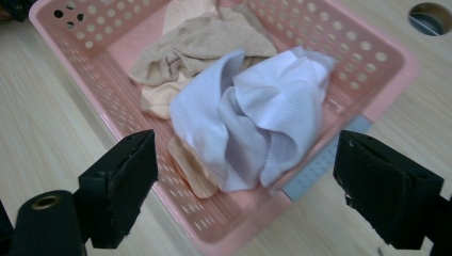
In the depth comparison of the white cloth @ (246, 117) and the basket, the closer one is the white cloth.
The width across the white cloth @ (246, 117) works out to 0.111m.
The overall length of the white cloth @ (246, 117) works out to 0.161m.
